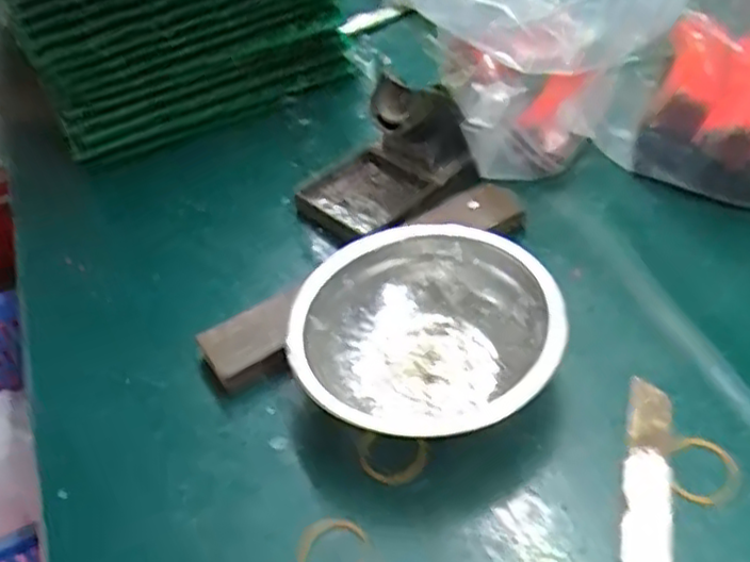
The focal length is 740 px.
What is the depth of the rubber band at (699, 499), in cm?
32.1
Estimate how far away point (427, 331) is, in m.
0.354
